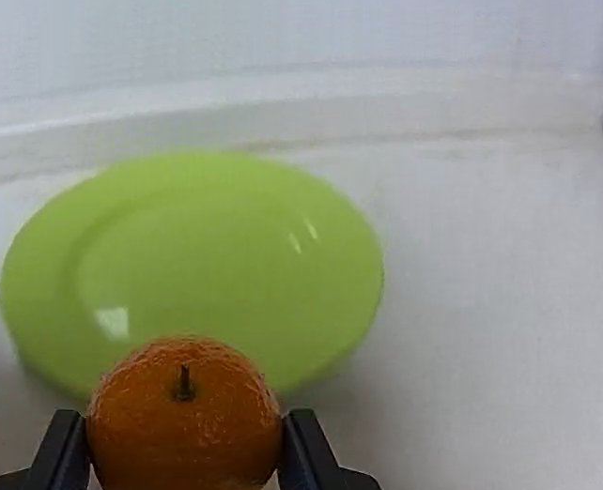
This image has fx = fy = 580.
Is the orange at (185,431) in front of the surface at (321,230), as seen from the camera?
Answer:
Yep
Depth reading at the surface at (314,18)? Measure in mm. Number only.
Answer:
426
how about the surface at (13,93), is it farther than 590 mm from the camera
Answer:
Nope
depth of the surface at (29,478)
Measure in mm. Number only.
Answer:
83
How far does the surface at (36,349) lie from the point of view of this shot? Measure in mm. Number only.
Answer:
267
